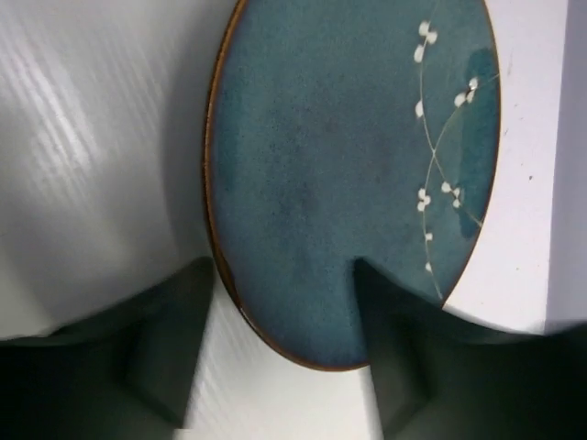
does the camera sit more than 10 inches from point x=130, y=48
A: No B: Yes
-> A
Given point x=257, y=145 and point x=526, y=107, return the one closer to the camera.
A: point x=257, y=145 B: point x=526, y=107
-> A
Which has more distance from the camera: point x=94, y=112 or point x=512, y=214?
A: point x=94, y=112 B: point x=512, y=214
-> B
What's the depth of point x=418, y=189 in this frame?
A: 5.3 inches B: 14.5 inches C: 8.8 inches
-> C
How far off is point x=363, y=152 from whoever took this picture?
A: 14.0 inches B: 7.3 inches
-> B
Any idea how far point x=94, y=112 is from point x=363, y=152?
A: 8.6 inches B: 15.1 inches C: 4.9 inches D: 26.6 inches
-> C
